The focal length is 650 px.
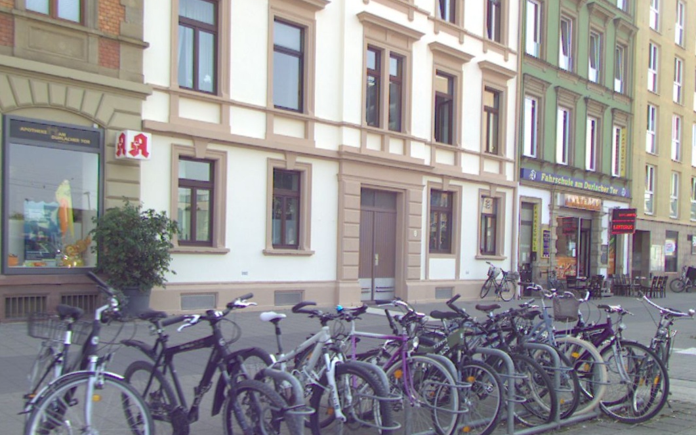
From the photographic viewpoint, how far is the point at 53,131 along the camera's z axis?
1177 cm

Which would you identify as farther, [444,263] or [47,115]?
[444,263]

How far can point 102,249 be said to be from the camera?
12.4 m

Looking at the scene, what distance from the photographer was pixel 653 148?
31.2 meters

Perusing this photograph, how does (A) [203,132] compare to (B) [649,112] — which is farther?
(B) [649,112]

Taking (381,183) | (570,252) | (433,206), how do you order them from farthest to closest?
(570,252), (433,206), (381,183)

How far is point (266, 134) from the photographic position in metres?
15.5

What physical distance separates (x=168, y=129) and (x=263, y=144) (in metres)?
2.46

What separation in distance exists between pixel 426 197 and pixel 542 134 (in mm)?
7121

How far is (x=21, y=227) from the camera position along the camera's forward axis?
12.1m

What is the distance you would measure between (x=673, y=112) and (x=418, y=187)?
19.3 m

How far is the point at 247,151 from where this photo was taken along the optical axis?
49.7ft

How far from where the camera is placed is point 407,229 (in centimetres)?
1882

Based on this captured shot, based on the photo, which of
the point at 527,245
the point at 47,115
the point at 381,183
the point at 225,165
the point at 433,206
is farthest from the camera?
the point at 527,245

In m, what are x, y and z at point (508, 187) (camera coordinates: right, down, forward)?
(5.42, -0.95, 22.74)

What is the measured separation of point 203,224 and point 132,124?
2985 millimetres

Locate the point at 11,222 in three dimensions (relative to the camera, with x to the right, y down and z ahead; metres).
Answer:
(-6.39, 0.09, 12.00)

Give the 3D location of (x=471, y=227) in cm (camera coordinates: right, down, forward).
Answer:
(395, 32, 2125)

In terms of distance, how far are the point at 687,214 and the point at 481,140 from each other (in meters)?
17.7

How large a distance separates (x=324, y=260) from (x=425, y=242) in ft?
13.5

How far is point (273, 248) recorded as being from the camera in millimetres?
15472

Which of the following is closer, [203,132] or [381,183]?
[203,132]

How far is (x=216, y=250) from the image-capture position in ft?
47.2
